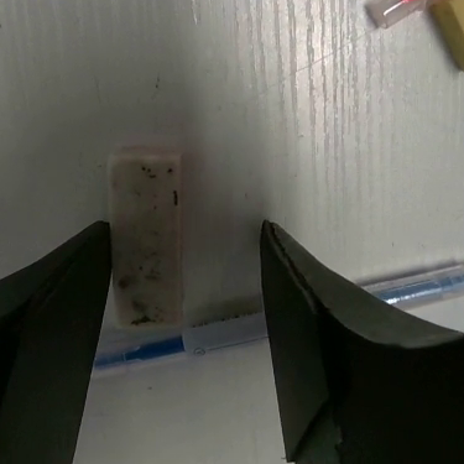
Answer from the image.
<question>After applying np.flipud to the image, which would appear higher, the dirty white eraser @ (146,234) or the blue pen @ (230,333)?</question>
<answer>The blue pen</answer>
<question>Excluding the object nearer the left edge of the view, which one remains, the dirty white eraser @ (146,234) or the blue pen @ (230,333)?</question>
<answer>The blue pen</answer>
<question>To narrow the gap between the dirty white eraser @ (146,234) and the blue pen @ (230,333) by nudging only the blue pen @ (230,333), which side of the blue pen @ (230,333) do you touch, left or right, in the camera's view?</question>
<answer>Right</answer>
